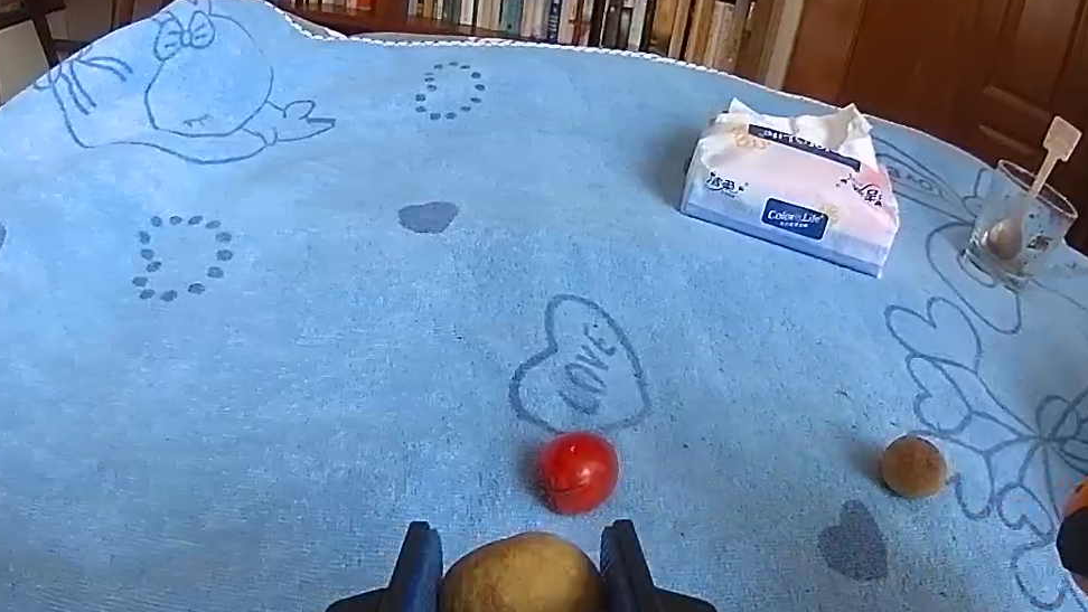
Is the blue towel at (250,297) at a smaller or larger distance from the camera than the kiwi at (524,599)? Choose closer or farther.
A. closer
B. farther
Answer: B. farther
For the blue towel at (250,297) to end up at the small red round fruit at (580,468), does it shift right or left?
A. left
B. right
Answer: B. right
quick one: in the image, would the small red round fruit at (580,468) go down or up to get to the blue towel at (250,297)?
A. down
B. up
Answer: B. up
Is the kiwi to the right of the blue towel at (250,297) or to the left of it, in the image?
A. right
B. left
Answer: A. right
Quick one: is the kiwi closer to the lens than the small red round fruit at (580,468), or farther?
A. farther
B. closer
Answer: B. closer
Quick one: the small red round fruit at (580,468) narrower than 5 cm?
A. Yes
B. No
Answer: A. Yes
To get to the blue towel at (250,297), does the kiwi need to travel up or down in the frame?
A. up
B. down
Answer: A. up
